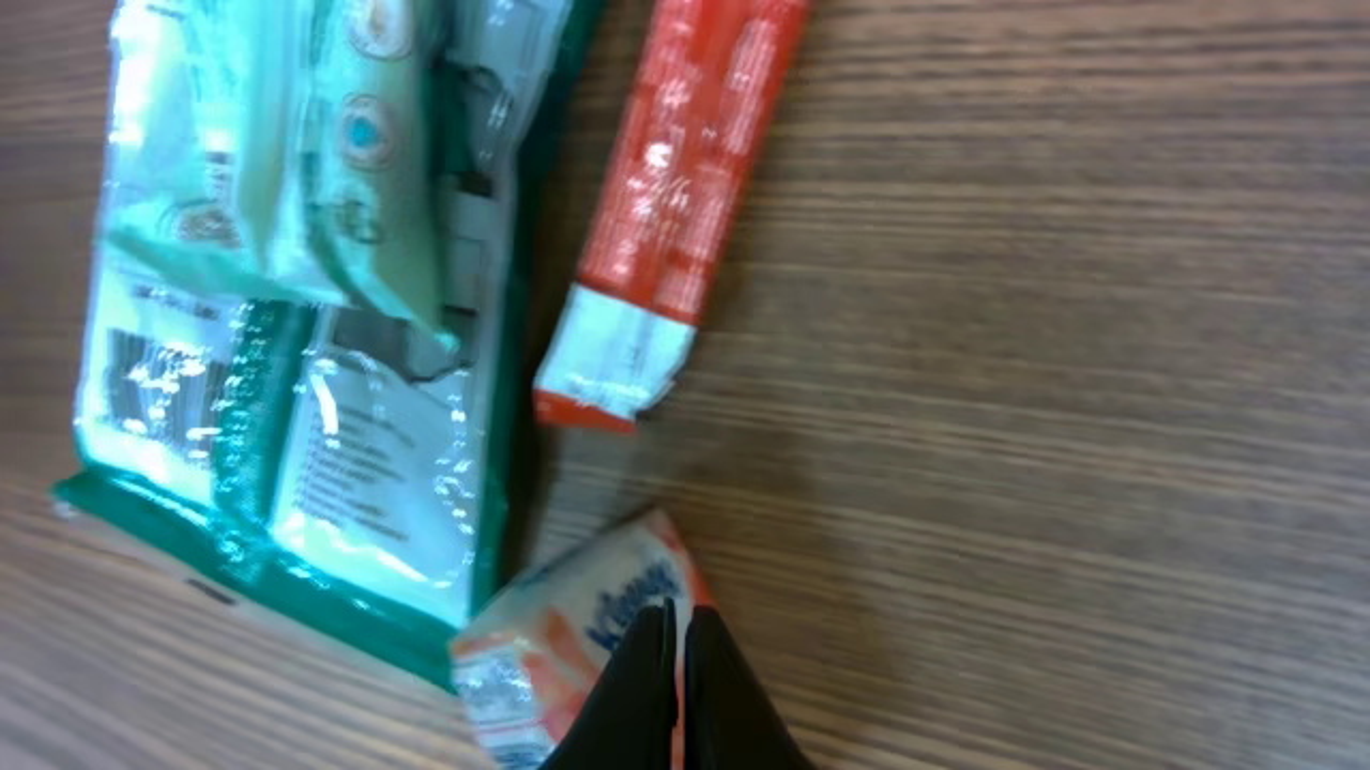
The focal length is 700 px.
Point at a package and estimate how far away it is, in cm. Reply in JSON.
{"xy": [720, 41], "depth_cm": 12.5}
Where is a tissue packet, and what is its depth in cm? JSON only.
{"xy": [536, 649], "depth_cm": 11.0}
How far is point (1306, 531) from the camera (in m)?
0.114
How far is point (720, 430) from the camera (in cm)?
15.0
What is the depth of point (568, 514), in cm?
16.8
